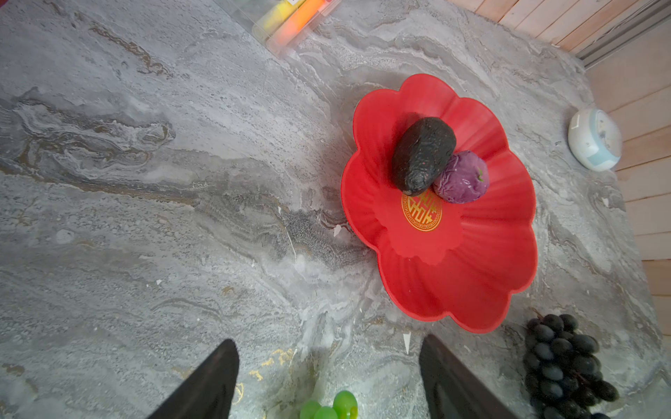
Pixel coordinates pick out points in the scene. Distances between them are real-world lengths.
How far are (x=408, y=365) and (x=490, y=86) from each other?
0.413 metres

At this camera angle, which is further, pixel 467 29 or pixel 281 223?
pixel 467 29

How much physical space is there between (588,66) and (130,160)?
2.890 ft

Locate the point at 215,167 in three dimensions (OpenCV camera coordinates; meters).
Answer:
(-0.104, -0.040, 0.216)

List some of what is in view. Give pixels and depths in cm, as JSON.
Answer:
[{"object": "gold emblem", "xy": [421, 214], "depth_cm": 28.0}, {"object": "round purple fruit", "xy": [461, 177], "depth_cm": 24.9}, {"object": "fruit bowl", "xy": [453, 301], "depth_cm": 23.7}, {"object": "avocado", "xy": [423, 160], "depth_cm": 23.3}]

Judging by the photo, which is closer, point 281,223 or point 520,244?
point 281,223

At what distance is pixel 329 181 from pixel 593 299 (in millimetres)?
454

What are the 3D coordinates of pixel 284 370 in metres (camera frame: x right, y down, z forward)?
(-0.039, 0.125, 0.201)

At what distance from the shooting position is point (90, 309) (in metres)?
0.168

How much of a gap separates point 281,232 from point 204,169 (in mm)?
87

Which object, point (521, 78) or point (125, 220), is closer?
point (125, 220)

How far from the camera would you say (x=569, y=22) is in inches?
18.55

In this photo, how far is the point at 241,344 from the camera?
0.194m

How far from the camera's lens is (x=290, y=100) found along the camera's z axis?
0.839ft

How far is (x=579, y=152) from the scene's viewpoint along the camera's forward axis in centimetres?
41.4

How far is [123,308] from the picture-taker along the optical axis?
0.174 m

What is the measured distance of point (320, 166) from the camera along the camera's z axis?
251 mm

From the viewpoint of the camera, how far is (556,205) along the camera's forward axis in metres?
0.380
